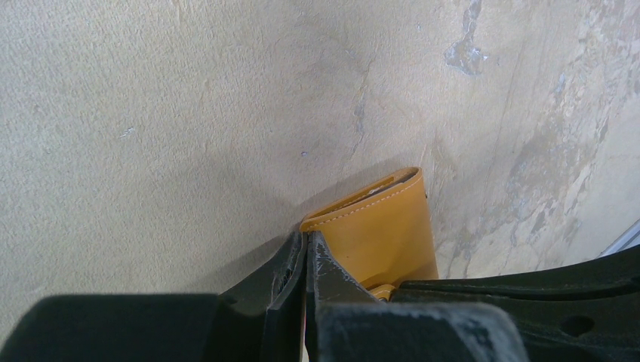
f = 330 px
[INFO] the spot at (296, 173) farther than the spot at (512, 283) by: 2.5 cm.
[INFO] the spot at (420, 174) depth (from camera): 17.6 cm.
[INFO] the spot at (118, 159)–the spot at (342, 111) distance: 9.7 cm.
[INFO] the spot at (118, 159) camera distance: 11.6 cm.
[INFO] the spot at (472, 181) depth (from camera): 21.8 cm.
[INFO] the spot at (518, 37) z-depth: 21.1 cm.
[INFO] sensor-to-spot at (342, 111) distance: 15.8 cm.
